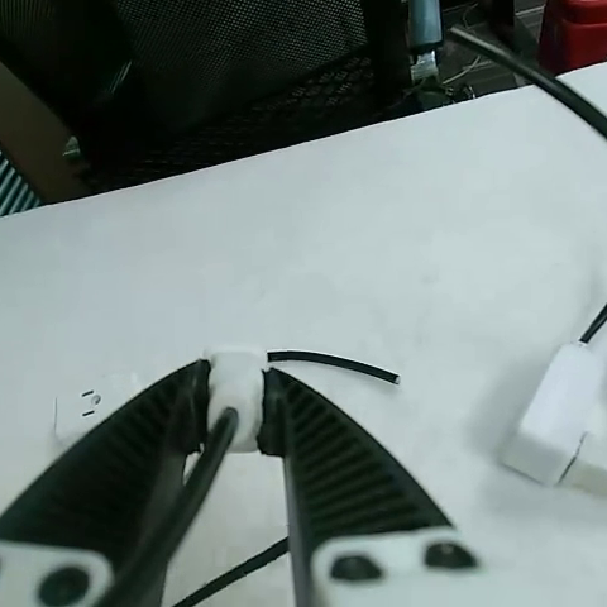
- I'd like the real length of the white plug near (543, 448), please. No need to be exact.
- It measures roughly 6 centimetres.
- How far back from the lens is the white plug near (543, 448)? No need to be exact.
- I'd estimate 21 centimetres.
